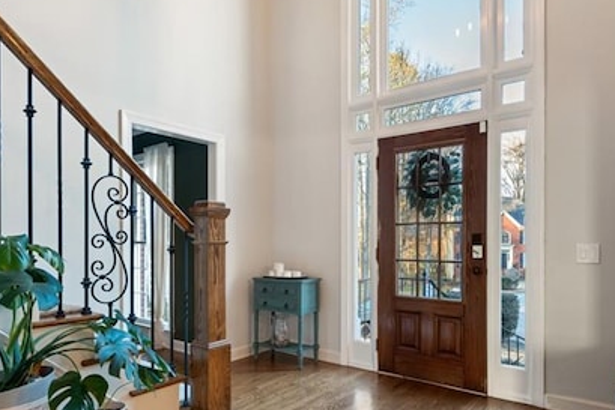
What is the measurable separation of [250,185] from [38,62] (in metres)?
2.83

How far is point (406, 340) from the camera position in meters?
3.73

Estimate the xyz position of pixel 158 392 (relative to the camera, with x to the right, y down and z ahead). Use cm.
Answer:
(-79, 100, 228)

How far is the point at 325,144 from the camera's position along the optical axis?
4.41 meters

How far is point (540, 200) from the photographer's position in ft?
10.4

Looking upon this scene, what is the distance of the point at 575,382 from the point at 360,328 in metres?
1.75

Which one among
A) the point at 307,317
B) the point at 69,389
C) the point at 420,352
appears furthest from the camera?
the point at 307,317

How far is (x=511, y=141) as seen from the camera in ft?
11.0

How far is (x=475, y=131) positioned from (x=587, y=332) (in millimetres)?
1629

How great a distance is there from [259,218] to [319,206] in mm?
677

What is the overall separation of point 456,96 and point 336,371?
2.53 m

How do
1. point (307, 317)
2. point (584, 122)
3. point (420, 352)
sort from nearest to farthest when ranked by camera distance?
1. point (584, 122)
2. point (420, 352)
3. point (307, 317)

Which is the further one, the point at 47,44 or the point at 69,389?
the point at 47,44

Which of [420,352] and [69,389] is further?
[420,352]

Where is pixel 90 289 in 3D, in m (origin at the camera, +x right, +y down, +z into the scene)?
(-1.15, 0.46, 2.36)

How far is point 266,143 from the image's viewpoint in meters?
4.81

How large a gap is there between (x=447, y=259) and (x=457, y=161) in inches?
30.6

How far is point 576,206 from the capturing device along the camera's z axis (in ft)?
9.94

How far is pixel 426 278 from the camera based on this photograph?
12.1 feet

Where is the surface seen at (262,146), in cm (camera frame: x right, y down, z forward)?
(-47, -59, 476)

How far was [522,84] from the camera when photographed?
3345mm

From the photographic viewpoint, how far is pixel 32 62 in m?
1.83
